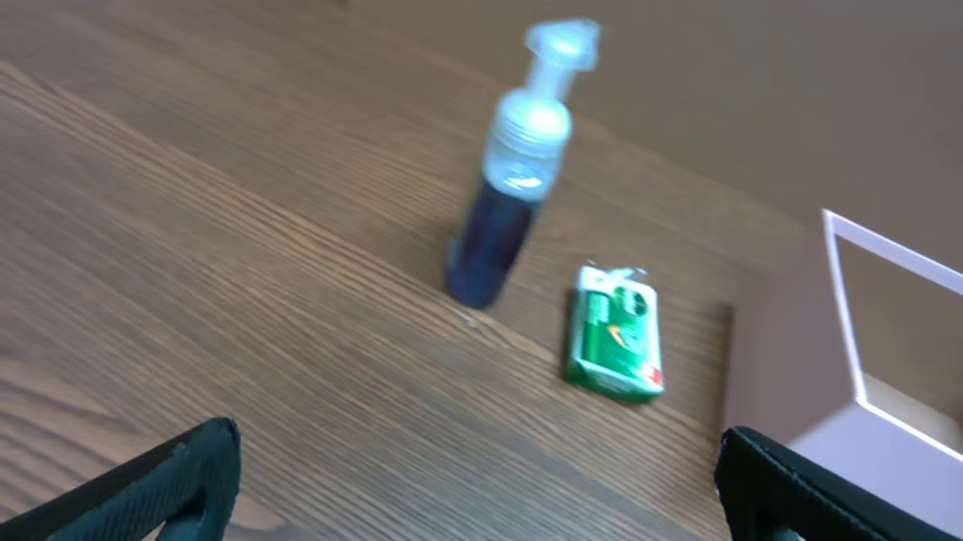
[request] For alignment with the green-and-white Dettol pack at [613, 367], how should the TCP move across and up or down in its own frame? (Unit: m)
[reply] Right by 0.076 m; down by 0.104 m
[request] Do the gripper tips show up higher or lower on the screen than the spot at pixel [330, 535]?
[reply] Higher
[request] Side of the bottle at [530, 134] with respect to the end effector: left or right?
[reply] Right
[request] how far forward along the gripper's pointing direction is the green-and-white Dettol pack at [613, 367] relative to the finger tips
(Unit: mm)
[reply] 162 mm
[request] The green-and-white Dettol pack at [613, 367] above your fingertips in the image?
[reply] Yes
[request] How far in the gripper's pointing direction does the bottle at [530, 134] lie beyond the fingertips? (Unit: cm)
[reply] 19.1 cm
